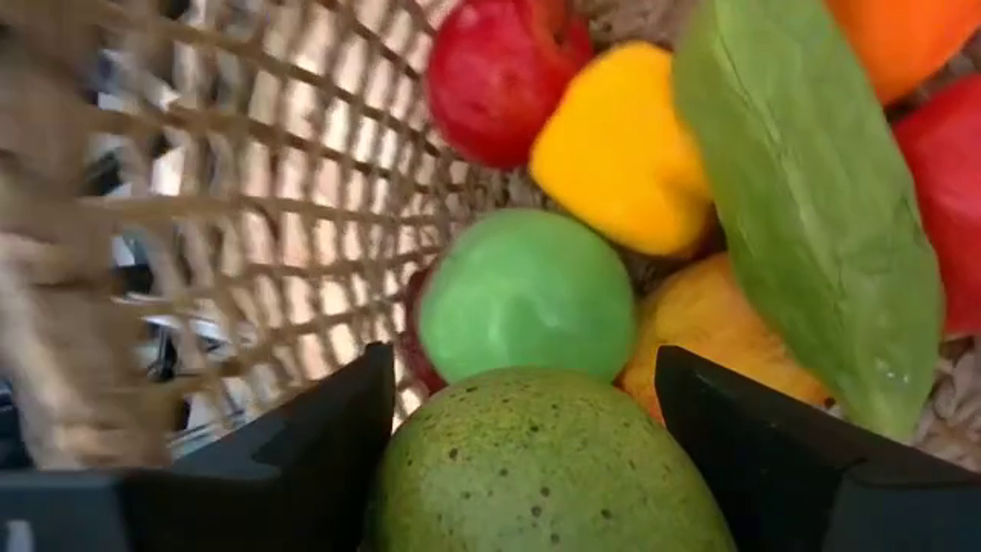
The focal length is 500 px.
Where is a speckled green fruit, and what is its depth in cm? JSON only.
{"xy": [532, 466], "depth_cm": 6.9}
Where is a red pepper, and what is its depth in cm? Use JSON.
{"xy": [938, 135], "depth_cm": 12.8}
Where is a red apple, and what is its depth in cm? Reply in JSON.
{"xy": [512, 48], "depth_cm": 20.2}
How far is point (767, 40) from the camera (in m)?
0.13
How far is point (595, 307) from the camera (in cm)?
16.7
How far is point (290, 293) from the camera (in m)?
0.21
